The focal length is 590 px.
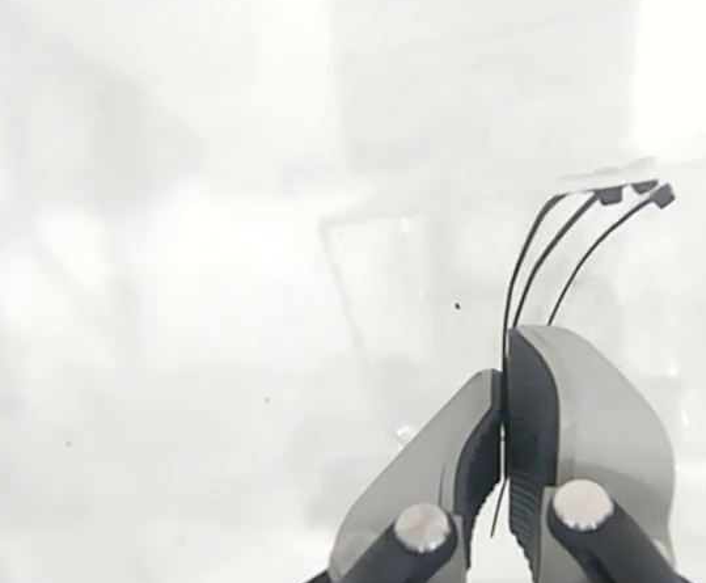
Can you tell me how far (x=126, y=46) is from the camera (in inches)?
6.51

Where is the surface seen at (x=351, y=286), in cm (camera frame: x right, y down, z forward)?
(0.2, 0.0, 16.4)

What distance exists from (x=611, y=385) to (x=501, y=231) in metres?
0.059

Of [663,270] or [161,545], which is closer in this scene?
[663,270]

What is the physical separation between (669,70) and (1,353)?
21.0cm

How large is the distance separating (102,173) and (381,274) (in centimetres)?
7.8

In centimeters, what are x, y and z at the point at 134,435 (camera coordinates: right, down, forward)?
(-6.8, 4.9, 21.0)

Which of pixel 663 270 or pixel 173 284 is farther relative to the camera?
pixel 173 284

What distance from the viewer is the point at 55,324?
8.04 inches

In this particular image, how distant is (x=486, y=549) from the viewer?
6.91 inches

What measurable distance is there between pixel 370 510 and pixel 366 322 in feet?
0.260

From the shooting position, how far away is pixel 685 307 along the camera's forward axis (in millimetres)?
131

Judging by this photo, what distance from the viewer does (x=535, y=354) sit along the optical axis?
0.345 feet

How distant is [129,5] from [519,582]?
190mm

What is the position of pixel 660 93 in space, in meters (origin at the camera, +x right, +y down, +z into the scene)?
(0.067, -0.043, 0.121)

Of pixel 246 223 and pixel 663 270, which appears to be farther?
pixel 246 223

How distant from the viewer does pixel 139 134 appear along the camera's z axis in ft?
0.564

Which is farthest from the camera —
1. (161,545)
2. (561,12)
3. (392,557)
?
(161,545)

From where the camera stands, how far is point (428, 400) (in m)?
0.166

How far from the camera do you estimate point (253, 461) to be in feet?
0.648

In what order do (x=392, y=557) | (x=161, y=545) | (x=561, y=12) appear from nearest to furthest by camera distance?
(x=392, y=557) → (x=561, y=12) → (x=161, y=545)

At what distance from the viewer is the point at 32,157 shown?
18.6 cm
